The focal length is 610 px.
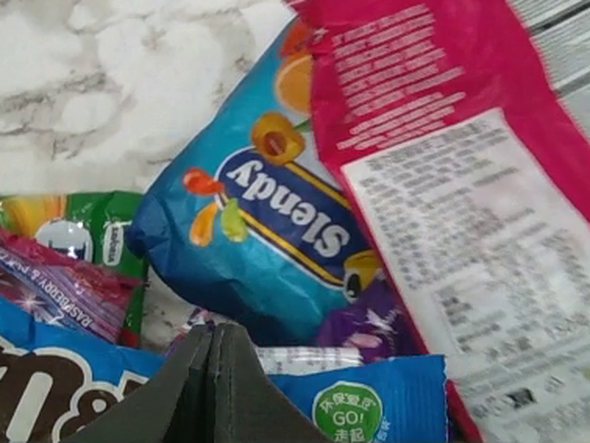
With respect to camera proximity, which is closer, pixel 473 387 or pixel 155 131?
pixel 473 387

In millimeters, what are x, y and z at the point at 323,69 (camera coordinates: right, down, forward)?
(10, -52, 217)

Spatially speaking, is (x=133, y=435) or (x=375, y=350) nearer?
(x=133, y=435)

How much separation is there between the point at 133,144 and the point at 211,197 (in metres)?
0.099

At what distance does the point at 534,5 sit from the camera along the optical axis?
0.858 ft

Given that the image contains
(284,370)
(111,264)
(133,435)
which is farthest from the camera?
(111,264)

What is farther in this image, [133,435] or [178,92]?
[178,92]

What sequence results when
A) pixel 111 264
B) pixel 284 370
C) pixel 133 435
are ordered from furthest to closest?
pixel 111 264, pixel 284 370, pixel 133 435

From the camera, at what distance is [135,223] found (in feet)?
0.943

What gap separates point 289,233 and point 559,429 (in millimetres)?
133

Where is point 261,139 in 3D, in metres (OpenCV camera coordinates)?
(-0.016, -0.038, 0.288)

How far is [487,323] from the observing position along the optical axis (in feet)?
0.735

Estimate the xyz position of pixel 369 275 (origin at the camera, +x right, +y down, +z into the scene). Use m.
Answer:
(0.033, 0.025, 0.279)

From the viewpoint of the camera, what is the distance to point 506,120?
0.250 meters

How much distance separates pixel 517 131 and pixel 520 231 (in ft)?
0.147

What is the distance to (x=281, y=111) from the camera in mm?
292

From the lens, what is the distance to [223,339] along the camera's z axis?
129 millimetres

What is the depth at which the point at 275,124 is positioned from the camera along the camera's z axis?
290 mm

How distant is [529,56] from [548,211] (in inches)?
2.60

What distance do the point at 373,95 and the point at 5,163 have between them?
24.2cm

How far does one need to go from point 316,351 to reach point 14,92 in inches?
10.42

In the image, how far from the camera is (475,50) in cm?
24.7

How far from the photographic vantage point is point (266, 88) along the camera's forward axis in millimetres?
298
